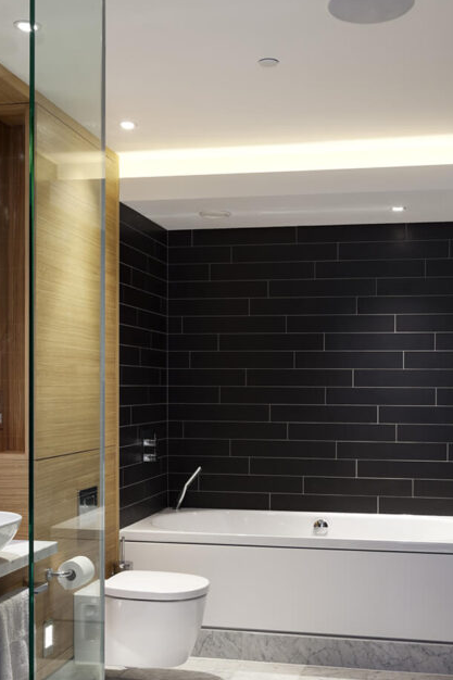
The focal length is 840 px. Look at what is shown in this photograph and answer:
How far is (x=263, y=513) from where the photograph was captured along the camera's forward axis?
5265 millimetres

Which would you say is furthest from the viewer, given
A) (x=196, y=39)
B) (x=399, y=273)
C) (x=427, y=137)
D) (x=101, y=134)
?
(x=399, y=273)

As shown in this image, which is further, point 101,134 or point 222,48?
point 222,48

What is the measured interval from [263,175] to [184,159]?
47 cm

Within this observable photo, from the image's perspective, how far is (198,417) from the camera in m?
5.45

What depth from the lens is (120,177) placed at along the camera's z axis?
469cm

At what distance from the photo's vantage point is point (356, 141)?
4415mm

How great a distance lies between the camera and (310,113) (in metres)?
4.00

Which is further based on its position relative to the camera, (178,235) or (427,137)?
(178,235)

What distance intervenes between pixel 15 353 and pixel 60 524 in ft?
3.66

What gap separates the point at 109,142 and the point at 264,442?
6.74 ft

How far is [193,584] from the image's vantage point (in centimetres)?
395

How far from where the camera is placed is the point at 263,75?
3523 mm

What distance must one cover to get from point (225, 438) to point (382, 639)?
167cm

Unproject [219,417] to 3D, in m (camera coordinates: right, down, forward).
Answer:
(-0.04, 0.50, 5.42)

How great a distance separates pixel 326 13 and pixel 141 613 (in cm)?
262

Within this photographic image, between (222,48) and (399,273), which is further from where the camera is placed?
(399,273)

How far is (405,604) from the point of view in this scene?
4.25 metres

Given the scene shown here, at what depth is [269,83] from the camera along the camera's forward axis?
11.8 ft

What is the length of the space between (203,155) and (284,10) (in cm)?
178

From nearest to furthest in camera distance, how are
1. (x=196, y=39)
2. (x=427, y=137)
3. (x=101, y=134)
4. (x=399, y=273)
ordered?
(x=101, y=134) < (x=196, y=39) < (x=427, y=137) < (x=399, y=273)

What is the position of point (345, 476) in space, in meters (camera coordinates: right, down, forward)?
(0.74, 0.85, 5.19)

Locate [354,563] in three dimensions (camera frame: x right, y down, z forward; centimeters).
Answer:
(67, 116, 432)
